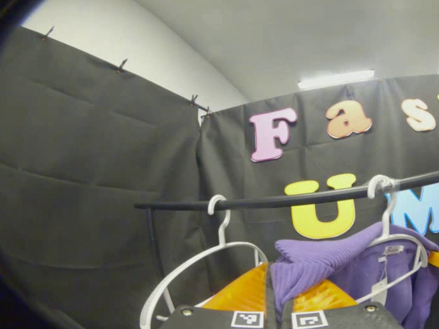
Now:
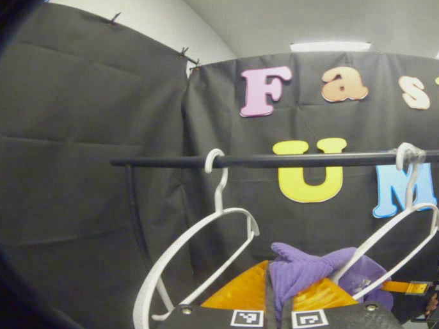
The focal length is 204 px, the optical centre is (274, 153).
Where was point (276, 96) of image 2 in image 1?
[283, 139]
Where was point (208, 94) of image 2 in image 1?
[220, 141]
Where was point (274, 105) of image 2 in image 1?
[282, 148]
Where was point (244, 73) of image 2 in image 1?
[251, 118]
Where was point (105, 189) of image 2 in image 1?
[126, 229]
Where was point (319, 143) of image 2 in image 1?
[329, 181]
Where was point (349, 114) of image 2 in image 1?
[356, 148]
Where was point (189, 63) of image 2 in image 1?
[200, 110]
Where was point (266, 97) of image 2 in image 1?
[274, 141]
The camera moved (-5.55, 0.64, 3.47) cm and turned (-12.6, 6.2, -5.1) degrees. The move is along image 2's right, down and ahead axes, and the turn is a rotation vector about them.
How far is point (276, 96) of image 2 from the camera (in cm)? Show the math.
Same point in image 1: (283, 139)
Lens distortion: too large to triangulate
Estimated depth ~ 103.7 cm
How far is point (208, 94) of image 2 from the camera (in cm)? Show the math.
Same point in image 1: (220, 141)
Lens distortion: too large to triangulate
Estimated depth ~ 112.1 cm
